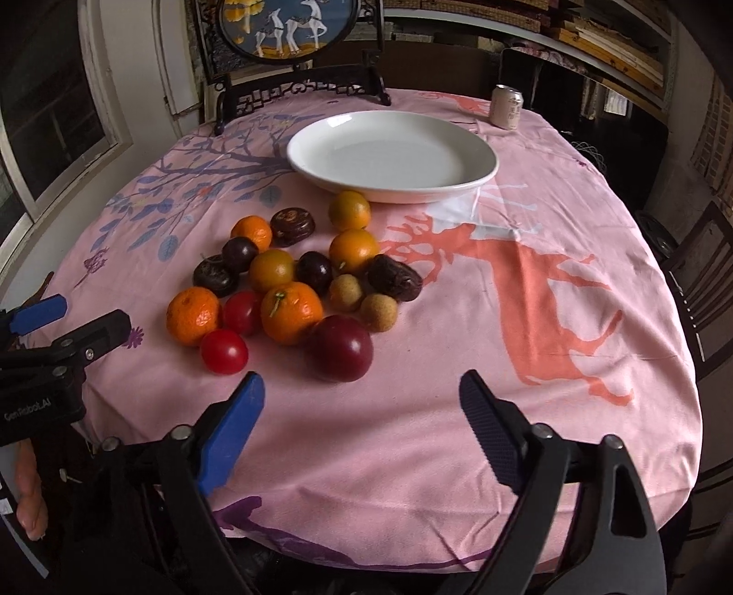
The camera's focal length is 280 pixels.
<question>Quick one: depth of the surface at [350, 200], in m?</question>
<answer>About 0.229 m.</answer>
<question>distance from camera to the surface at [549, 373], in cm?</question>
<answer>Its depth is about 16.1 cm.</answer>
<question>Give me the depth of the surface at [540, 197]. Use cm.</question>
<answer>The depth is 28.5 cm.</answer>
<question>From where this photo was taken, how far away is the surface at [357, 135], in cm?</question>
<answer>Approximately 36.6 cm.</answer>
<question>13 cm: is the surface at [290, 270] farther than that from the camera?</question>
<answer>yes</answer>
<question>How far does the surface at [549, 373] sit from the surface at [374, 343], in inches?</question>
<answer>I'd say 5.0 in.</answer>
